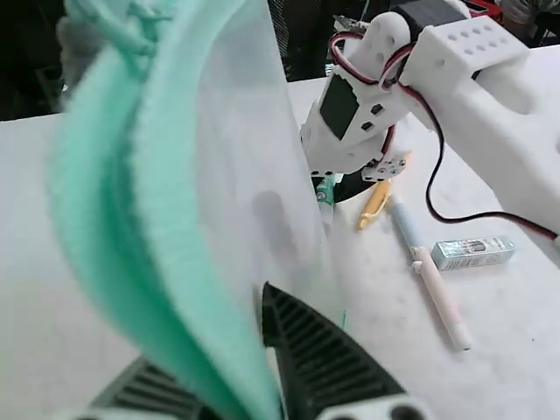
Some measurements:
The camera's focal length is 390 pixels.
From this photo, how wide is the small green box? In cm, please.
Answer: ~2.0 cm
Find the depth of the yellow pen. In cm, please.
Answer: ~34.0 cm
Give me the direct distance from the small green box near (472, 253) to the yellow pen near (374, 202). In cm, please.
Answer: ~8.6 cm
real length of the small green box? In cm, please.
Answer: ~6.1 cm
